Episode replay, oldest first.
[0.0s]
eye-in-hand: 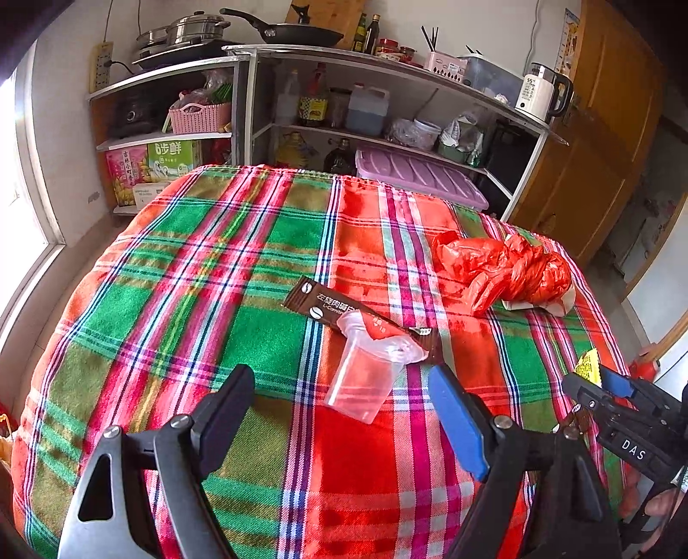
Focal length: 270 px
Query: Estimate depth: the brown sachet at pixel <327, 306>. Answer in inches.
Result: 6.1 inches.
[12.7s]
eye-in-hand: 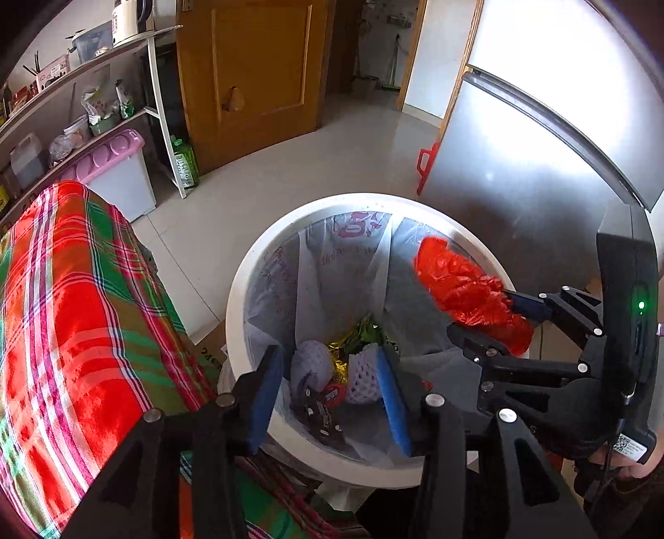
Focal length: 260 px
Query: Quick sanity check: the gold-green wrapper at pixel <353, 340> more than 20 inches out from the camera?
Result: No.
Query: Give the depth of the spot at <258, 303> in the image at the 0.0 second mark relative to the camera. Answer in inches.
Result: 6.2 inches.
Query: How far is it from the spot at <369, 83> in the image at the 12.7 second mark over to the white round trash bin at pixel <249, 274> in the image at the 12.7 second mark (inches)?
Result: 122.2 inches.
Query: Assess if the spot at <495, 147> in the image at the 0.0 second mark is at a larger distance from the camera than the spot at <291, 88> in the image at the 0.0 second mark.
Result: Yes.
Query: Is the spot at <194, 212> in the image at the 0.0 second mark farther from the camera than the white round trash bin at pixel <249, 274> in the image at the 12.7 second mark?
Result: Yes.
